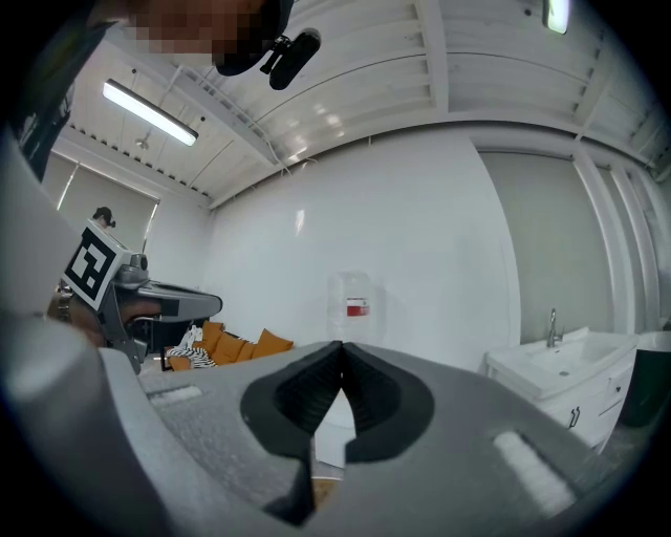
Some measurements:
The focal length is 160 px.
[request] From the camera's point of view, is the spot at x=385, y=288 more than 170 centimeters away? True or false?
[reply] false
[request] Is the spot at x=336, y=135 more remote from the camera than the spot at x=454, y=237? True or false?
[reply] true
[request] What's the range from the camera to the spot at x=430, y=209? (in centimeters)
[reply] 104.9
[request] farther from camera: the spot at x=473, y=248 than the spot at x=295, y=305? True or false?
[reply] false
